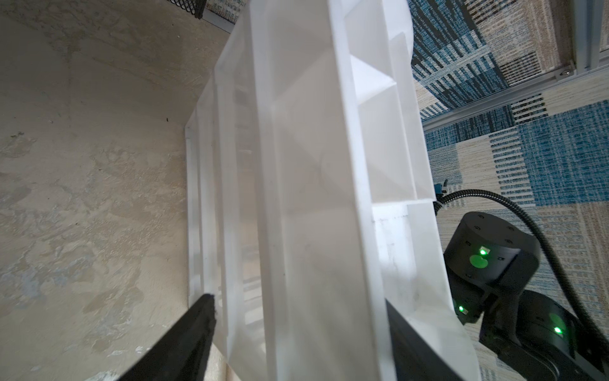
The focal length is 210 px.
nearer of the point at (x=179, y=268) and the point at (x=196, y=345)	the point at (x=196, y=345)
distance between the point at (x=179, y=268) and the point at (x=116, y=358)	9.3cm
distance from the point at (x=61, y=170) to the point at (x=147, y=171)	7.4cm
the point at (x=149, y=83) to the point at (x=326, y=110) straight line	30.1cm
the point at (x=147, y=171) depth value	26.2cm
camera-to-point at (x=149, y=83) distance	28.1cm
